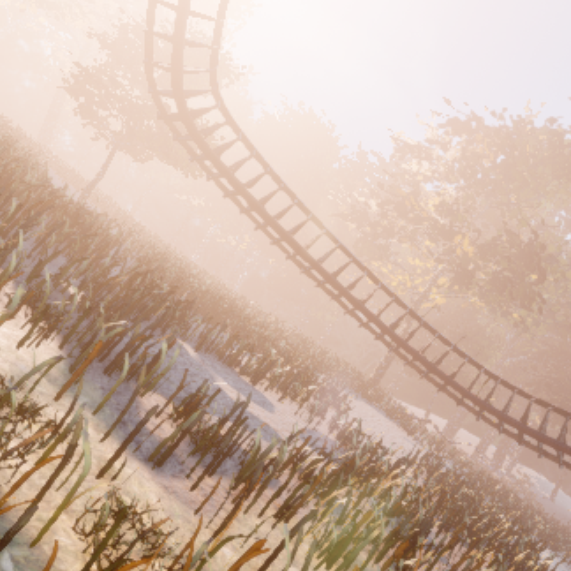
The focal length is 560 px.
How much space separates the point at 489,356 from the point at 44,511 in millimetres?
52520

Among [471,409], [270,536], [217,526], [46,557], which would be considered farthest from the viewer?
[471,409]

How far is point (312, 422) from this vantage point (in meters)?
19.7

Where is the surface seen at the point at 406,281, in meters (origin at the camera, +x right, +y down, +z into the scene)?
(11.20, -0.27, 50.82)

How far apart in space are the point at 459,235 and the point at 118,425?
34.2 m

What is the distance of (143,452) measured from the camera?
8155mm

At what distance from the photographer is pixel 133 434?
22.0ft

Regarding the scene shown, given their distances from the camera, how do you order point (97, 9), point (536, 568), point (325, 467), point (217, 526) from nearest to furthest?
1. point (217, 526)
2. point (325, 467)
3. point (536, 568)
4. point (97, 9)

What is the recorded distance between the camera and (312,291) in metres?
67.2

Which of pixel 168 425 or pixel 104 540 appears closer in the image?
pixel 104 540

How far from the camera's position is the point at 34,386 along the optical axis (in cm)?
722

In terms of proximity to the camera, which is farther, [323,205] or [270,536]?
[323,205]

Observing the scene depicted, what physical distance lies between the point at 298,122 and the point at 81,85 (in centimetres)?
5095

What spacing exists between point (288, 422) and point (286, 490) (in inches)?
232

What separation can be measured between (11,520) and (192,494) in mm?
3183

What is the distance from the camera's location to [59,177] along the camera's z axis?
139 feet

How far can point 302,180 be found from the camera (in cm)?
8049

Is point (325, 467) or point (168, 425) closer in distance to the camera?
point (168, 425)

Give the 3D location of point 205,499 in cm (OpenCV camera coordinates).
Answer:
(-103, 286, 748)

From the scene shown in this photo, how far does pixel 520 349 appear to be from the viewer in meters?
66.9

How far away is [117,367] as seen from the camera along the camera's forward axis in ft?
32.1

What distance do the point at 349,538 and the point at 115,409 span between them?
13.7ft

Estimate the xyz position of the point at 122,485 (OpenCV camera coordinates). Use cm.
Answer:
(-196, 247, 697)
